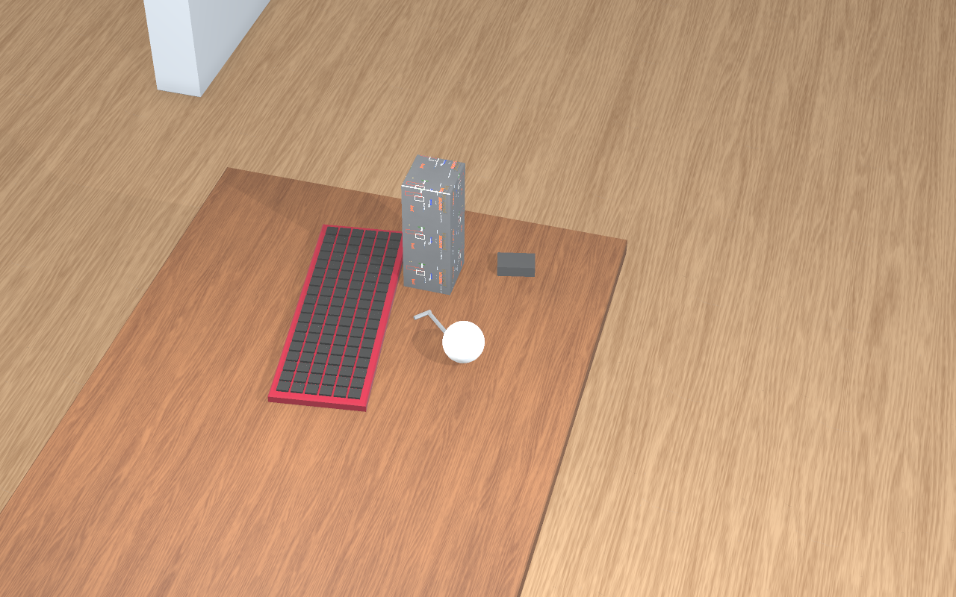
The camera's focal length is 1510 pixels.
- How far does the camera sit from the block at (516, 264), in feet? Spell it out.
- seven feet
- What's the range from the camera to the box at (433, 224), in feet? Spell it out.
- seven feet
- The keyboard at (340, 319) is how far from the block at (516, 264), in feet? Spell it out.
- one foot
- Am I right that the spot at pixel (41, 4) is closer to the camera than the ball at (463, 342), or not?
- no
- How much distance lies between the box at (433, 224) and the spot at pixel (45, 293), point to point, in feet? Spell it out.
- four feet
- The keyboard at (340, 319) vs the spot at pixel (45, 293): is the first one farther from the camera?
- no
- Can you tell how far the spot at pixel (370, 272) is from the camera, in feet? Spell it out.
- seven feet
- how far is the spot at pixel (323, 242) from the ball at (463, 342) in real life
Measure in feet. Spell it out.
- one foot
